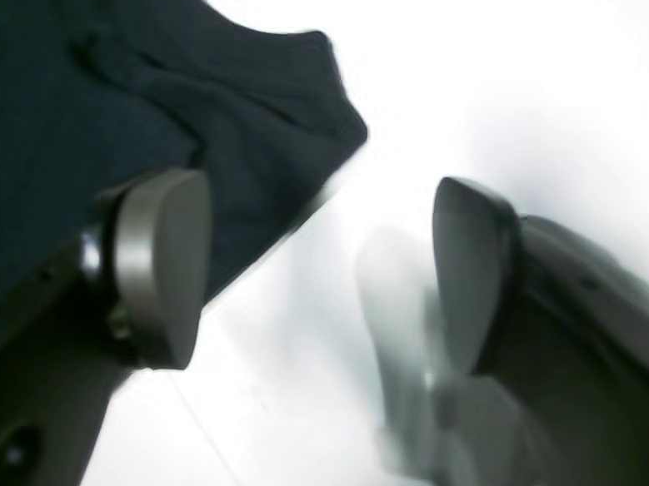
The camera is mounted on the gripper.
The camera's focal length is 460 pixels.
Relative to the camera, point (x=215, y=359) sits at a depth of 202 mm.
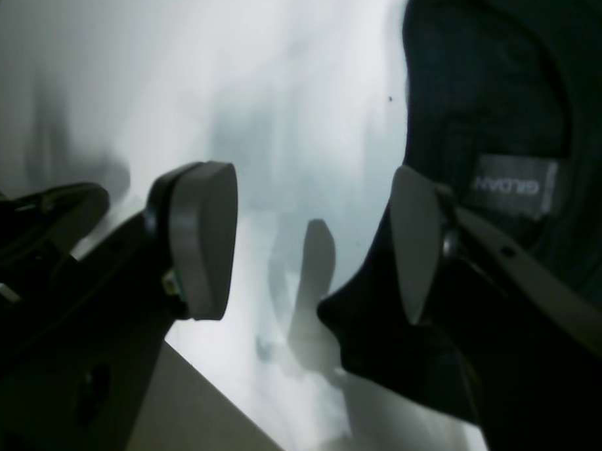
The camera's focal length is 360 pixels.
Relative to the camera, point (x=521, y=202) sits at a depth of 174 mm.
